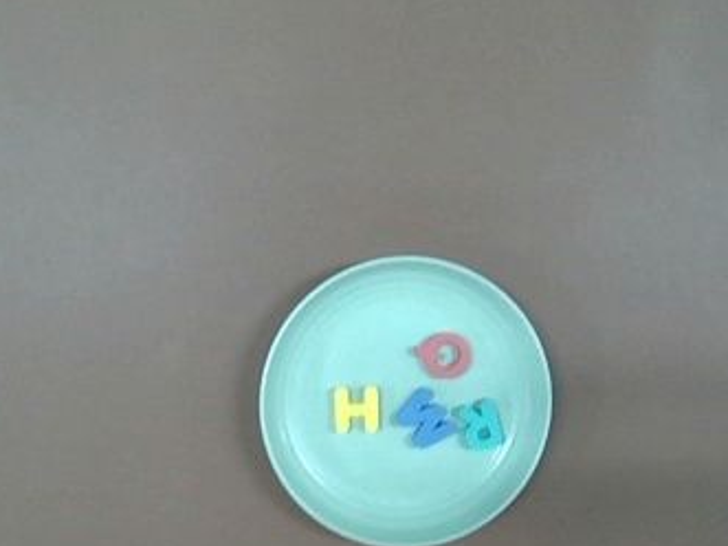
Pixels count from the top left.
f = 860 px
- Let me know the depth of the spot at pixel column 355, row 78.
a: 0.195 metres
b: 0.342 metres
c: 0.601 metres
d: 1.054 metres
- c
- If I'm looking through this camera, how far away is the spot at pixel column 381, row 333?
a: 0.955 metres
b: 1.536 metres
c: 0.594 metres
d: 0.369 metres
- c
- What's the 3D distance the spot at pixel column 311, row 514 to the spot at pixel column 381, row 333?
a: 0.063 metres
b: 0.030 metres
c: 0.014 metres
d: 0.133 metres
- d
- How much distance separates the camera from the spot at pixel column 311, row 514?
a: 0.567 metres
b: 0.273 metres
- a
- The spot at pixel column 348, row 370 is how far from the camera?
a: 0.401 metres
b: 0.592 metres
- b
- distance camera the spot at pixel column 649, row 146
a: 0.617 metres
b: 0.342 metres
c: 1.112 metres
- a
